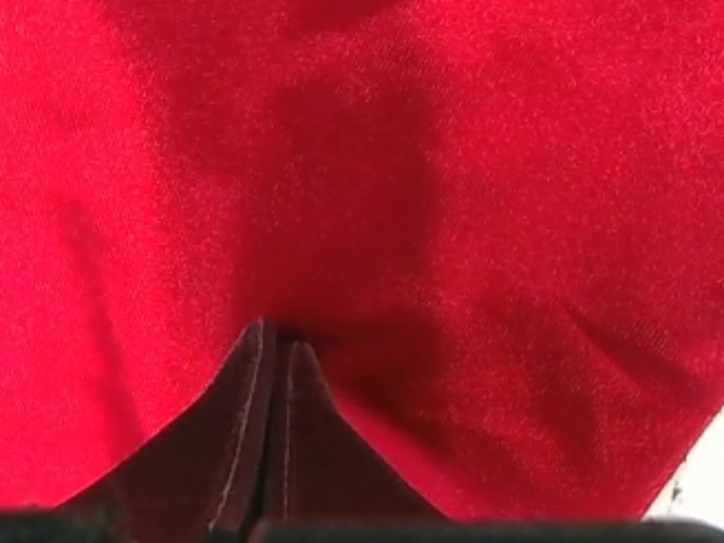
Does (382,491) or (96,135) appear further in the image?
(96,135)

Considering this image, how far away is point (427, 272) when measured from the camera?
14.0cm

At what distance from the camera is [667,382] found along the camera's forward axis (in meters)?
0.145

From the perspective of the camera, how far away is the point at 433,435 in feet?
0.493

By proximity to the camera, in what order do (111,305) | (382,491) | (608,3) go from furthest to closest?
(111,305)
(608,3)
(382,491)

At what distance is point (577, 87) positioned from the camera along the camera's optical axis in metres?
0.129

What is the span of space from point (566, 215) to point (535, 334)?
0.81 inches

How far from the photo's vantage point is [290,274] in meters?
0.143

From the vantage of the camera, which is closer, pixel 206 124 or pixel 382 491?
pixel 382 491

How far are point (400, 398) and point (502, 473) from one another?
22mm

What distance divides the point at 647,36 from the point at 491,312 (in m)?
0.048

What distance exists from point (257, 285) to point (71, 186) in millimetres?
35

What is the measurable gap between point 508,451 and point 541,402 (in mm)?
11

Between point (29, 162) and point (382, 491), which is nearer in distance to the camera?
point (382, 491)

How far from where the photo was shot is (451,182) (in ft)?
0.443

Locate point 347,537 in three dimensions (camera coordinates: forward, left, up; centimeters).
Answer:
(3.3, 0.1, -1.0)

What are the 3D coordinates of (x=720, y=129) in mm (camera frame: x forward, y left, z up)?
(129, -53, 21)

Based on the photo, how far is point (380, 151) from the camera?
135 mm

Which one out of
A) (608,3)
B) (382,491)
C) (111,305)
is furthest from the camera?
(111,305)

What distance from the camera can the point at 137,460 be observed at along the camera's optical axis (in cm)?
9.0

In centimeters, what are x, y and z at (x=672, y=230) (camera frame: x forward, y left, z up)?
(13.5, -4.8, 0.6)

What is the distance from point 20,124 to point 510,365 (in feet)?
0.295

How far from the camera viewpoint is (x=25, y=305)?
0.495 feet
